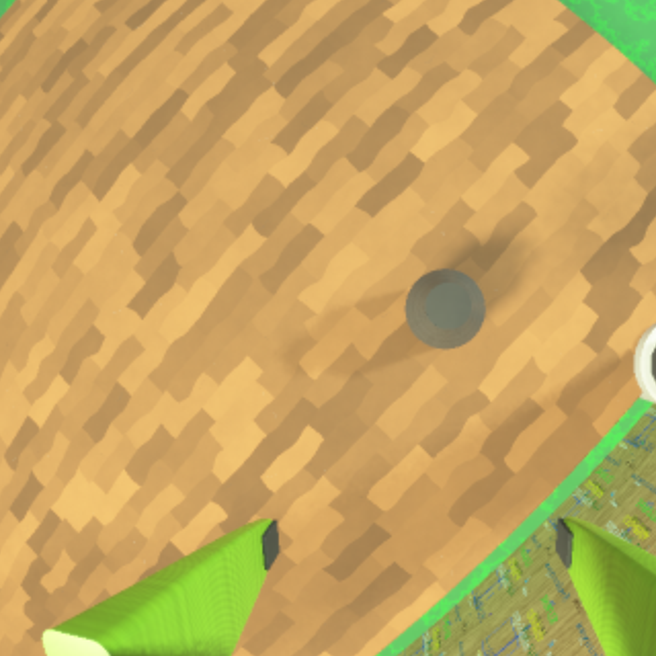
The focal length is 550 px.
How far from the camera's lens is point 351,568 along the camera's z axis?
0.518 meters

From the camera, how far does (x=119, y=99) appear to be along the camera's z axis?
56.6 centimetres

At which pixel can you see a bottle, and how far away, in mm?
[445,308], 343 mm

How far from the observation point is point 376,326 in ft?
1.685

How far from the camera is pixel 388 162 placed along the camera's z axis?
0.512m

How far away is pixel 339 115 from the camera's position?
521 mm

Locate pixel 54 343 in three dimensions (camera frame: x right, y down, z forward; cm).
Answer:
(-31.5, 1.7, 57.7)

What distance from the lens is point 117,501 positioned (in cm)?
56.4

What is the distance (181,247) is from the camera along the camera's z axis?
0.549 meters

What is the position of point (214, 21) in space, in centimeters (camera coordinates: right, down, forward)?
(-14.0, -34.2, 54.7)

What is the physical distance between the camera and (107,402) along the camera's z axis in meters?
0.564
